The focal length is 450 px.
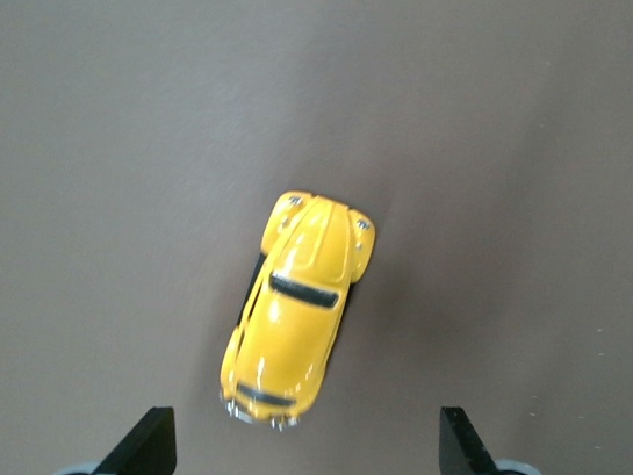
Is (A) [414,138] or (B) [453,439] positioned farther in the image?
(A) [414,138]

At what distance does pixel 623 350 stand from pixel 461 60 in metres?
0.17

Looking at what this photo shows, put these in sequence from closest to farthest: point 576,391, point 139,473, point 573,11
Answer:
point 139,473, point 573,11, point 576,391

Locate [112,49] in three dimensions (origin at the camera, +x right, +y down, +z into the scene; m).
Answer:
(-0.092, -0.085, 0.207)

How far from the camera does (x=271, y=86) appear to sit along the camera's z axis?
20.9 centimetres

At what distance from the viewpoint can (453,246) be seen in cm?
21.9

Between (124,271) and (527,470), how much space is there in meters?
0.23

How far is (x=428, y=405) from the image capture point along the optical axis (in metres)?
0.23

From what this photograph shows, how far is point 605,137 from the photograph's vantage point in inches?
8.37

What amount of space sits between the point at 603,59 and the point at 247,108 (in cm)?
17.0

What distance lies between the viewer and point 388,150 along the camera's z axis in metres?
0.21

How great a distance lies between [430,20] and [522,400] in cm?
19.5

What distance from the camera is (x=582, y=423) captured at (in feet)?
0.76

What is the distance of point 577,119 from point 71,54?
0.24 m

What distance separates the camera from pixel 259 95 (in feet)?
0.69

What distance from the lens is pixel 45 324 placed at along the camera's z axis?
22.3 centimetres

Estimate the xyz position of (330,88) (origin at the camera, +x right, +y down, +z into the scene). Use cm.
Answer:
(0.7, -6.9, 21.0)

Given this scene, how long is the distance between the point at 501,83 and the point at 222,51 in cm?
13.0

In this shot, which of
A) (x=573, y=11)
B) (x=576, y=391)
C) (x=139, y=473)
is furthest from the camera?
(x=576, y=391)

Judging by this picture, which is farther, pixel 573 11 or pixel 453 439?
pixel 573 11

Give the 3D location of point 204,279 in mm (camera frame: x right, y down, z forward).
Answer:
(-54, 20, 221)

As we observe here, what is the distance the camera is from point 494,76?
20.9 centimetres

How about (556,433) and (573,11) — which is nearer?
(573,11)
